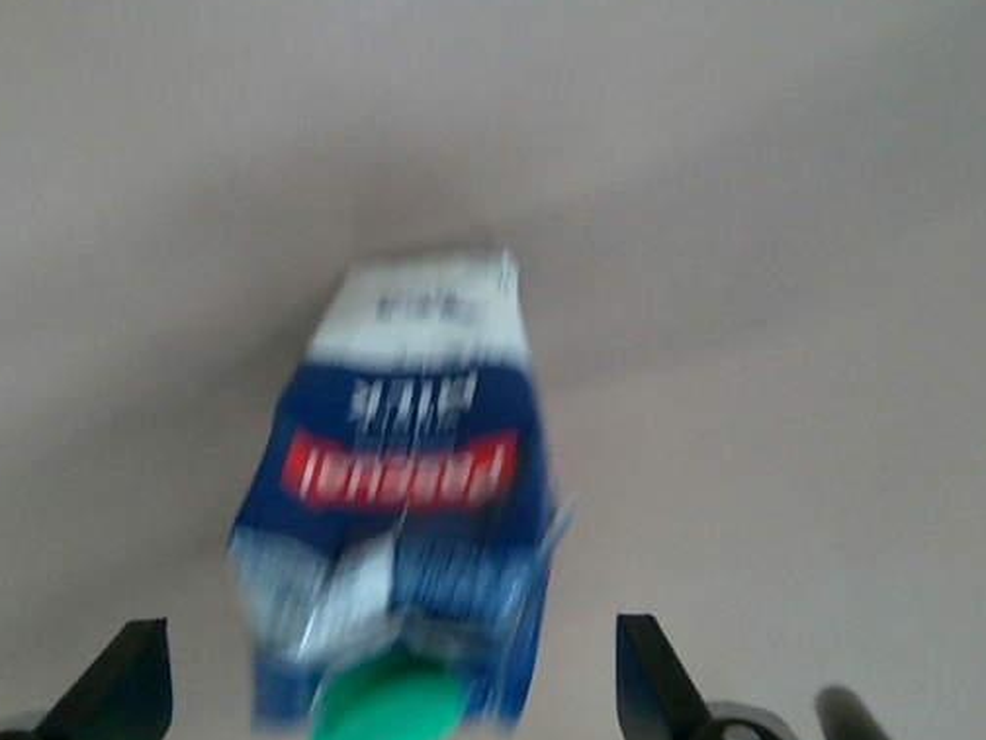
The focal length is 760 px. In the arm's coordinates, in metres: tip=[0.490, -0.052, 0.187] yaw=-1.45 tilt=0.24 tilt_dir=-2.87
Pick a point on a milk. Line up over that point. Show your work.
Milk: pixel (398, 549)
Where the gripper would land: (392, 629)
Error right in the picture ≈ 0.002 m
Error up in the picture ≈ 0.025 m
Picture right, in the arm's axes = (cos(yaw), sin(yaw)) = (cos(-1.45), sin(-1.45)) = (0.121, -0.993)
Picture up, in the arm's axes = (-sin(yaw), cos(yaw)) = (0.993, 0.121)
Move = error right × picture right + error up × picture up = 0.002 × (0.121, -0.993) + 0.025 × (0.993, 0.121) = (0.025, 0.001) m
Target = tip + move = (0.490, -0.052) + (0.025, 0.001) = (0.515, -0.051) m
Distance to move = √(0.025² + 0.001²) = 0.025 m
Lined up already (within 0.02 m)? 0.025 ≥ 0.02, so no
